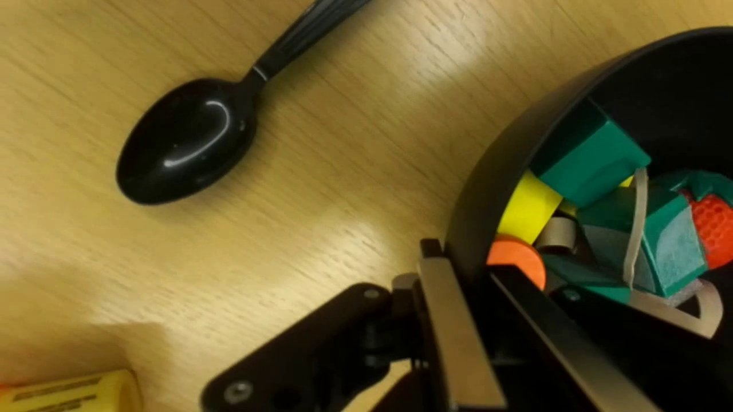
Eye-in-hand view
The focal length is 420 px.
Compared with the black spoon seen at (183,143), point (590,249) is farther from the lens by 4 cm.
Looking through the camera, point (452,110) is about 19 cm away.
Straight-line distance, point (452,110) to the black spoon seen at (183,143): 11 cm.
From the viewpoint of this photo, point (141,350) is 20 cm away.
